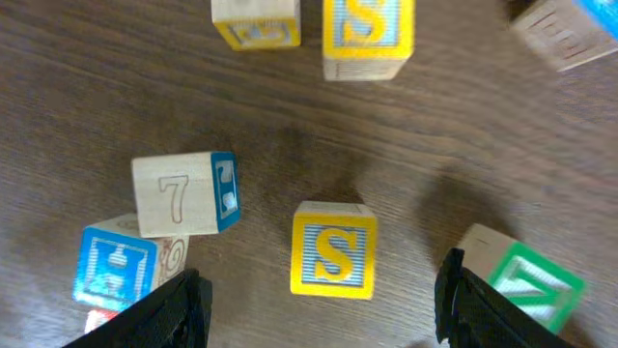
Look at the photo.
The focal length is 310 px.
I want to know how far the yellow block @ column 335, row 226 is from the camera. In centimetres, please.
11.2 centimetres

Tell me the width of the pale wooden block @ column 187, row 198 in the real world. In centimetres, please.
3.9 centimetres

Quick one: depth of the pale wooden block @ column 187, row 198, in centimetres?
11.5 centimetres

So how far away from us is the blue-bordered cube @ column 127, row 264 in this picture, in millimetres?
118 millimetres

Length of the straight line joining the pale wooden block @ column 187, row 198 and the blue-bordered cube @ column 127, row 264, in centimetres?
3.5 centimetres

